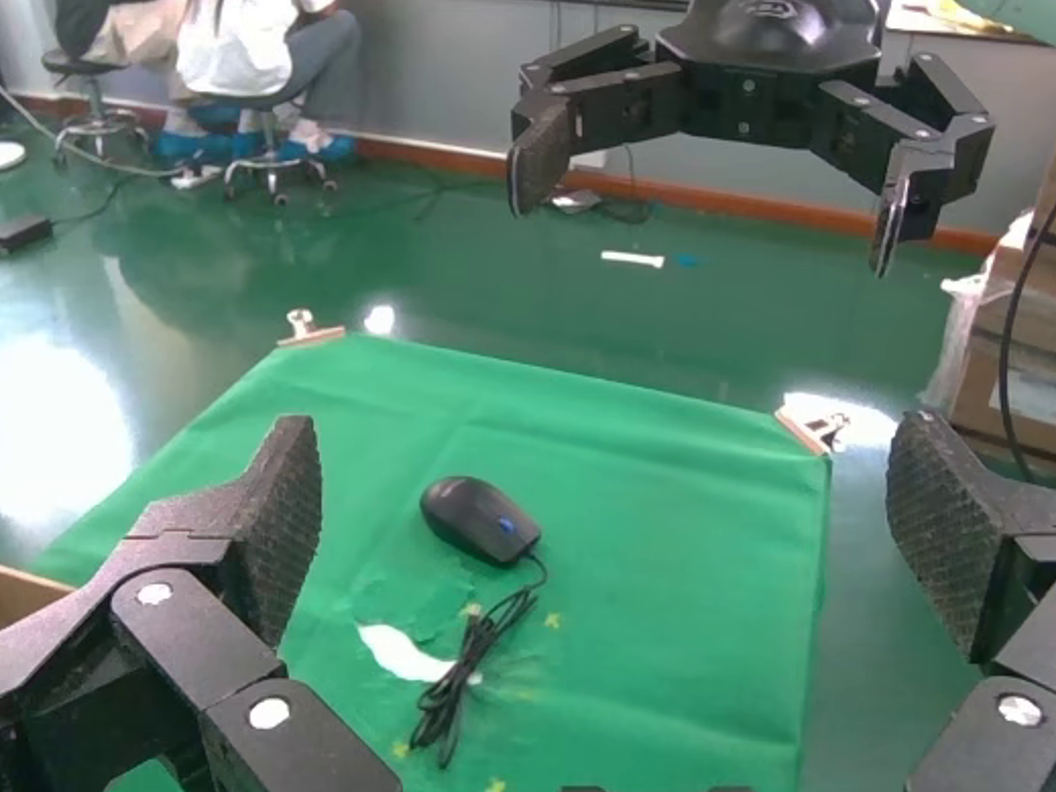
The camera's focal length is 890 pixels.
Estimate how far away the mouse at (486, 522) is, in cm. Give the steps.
Actual size ≈ 9.8 cm
Endpoints: (424, 491), (533, 546)
Size in pixels = √((533 − 424)² + (546 − 491)²) = 122 px
Depth = focal length × actual size / size in pixels = 890 × 9.8 / 122 = 71.5 cm
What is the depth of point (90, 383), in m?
2.229
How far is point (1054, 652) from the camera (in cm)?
9.3
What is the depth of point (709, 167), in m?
2.969
